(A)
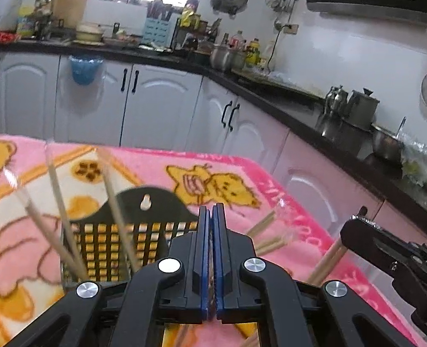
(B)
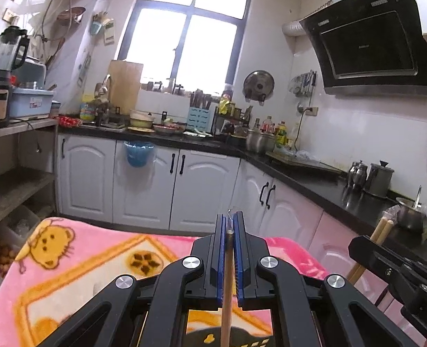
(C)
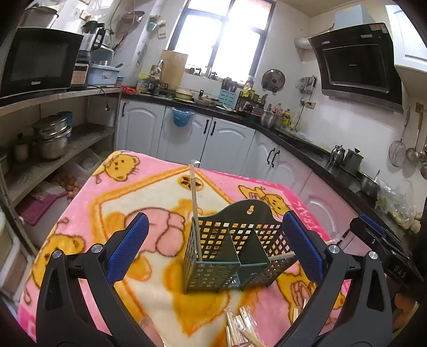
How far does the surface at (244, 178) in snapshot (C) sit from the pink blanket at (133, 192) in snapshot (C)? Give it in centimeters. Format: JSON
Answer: {"value_cm": 45.5}
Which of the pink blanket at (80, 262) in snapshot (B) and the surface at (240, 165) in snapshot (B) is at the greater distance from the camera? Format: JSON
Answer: {"value": "surface at (240, 165) in snapshot (B)"}
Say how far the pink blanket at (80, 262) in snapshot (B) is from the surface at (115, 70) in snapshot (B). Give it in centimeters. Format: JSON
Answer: {"value_cm": 165.6}
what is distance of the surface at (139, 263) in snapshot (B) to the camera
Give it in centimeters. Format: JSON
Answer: {"value_cm": 43.8}
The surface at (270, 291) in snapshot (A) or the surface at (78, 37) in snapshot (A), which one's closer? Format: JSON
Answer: {"value": "surface at (270, 291) in snapshot (A)"}
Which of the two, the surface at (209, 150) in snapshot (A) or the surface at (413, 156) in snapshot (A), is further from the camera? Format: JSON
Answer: {"value": "surface at (209, 150) in snapshot (A)"}
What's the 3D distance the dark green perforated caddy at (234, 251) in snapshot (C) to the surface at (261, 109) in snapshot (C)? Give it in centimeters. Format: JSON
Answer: {"value_cm": 170.2}
